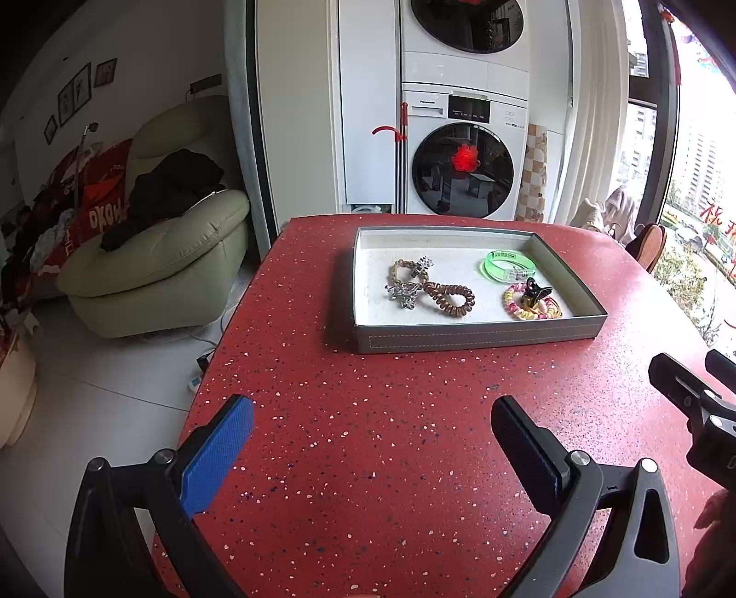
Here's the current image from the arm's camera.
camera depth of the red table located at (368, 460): 7.4 in
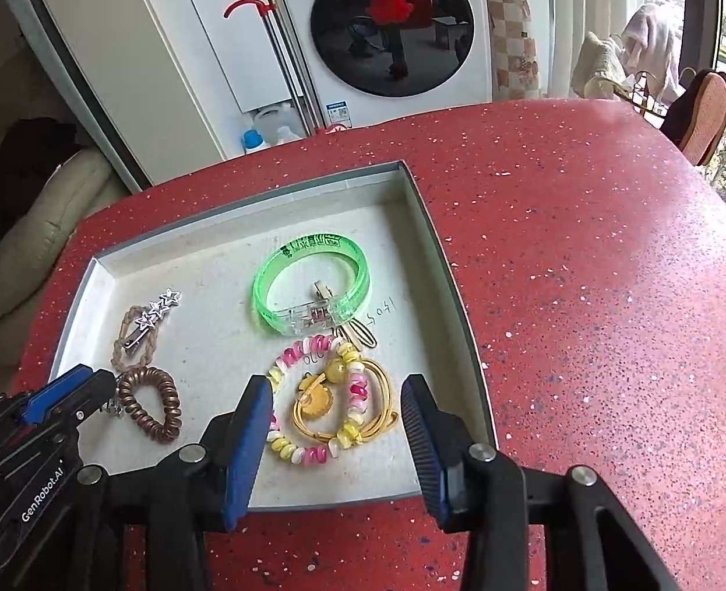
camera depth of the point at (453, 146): 12.0 in
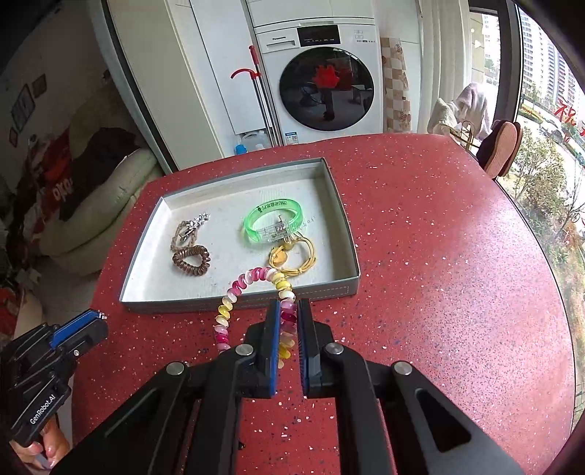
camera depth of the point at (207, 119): 32.0 in
